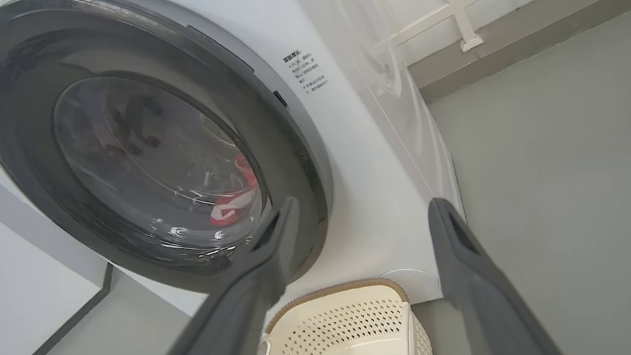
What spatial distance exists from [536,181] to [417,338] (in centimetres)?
45.7

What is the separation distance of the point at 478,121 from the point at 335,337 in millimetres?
753

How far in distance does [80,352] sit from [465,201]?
1.724 meters

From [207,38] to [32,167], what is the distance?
0.371 m

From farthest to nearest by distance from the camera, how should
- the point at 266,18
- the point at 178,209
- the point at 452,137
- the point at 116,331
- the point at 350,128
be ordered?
the point at 116,331 → the point at 452,137 → the point at 178,209 → the point at 350,128 → the point at 266,18

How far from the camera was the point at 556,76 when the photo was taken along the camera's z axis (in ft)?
2.928

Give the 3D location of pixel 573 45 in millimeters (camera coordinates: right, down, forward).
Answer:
(820, -424, 942)

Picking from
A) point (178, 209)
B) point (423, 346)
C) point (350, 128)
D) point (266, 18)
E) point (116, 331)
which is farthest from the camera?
point (116, 331)

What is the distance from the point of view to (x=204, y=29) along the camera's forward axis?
34.6 centimetres

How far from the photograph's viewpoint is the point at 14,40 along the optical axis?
1.175 feet

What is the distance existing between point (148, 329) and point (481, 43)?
1634mm

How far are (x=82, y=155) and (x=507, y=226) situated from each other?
0.785 m

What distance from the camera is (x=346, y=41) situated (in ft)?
1.375

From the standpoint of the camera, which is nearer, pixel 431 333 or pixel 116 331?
pixel 431 333

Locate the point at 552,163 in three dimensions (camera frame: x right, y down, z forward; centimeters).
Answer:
(53.8, -3.2, 68.4)

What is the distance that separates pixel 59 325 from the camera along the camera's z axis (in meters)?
1.757

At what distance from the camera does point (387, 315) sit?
59.5cm

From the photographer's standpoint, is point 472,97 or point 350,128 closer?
point 350,128

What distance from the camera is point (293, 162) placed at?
0.385m

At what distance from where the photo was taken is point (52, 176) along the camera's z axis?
53.0cm

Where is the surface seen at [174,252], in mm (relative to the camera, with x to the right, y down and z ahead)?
(-250, 135, 611)

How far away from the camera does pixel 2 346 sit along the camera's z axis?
1.679 meters

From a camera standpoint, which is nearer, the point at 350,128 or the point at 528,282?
the point at 350,128
